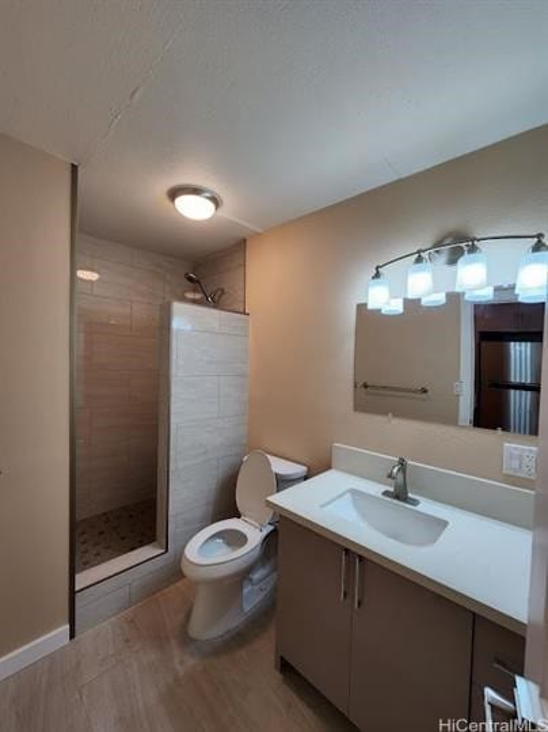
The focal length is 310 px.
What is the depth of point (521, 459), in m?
1.21
